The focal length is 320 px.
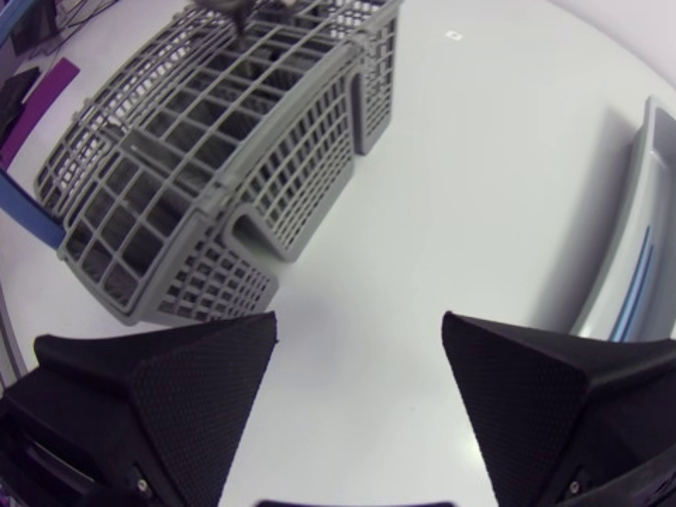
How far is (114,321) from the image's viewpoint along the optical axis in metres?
0.22

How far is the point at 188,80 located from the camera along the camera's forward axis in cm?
12.9

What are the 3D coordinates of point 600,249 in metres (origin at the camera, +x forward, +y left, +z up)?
(0.197, -0.213, 0.000)

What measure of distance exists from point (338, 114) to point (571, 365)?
163mm

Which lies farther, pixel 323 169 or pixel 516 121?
pixel 516 121

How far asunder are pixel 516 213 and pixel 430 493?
0.21 m

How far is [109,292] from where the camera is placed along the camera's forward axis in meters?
0.10

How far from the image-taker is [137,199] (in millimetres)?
115

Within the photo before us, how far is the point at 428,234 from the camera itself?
21.9 cm

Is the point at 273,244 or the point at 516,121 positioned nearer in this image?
the point at 273,244

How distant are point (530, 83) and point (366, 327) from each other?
294mm

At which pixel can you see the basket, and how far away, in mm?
[193, 155], 114 mm

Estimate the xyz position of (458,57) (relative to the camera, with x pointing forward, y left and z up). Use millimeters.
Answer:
(275, -124, 208)

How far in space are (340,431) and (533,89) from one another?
35.4 centimetres

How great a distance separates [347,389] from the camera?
0.633 feet

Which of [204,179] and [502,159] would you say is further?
[502,159]

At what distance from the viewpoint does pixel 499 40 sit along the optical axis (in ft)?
0.93

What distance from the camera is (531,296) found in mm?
196
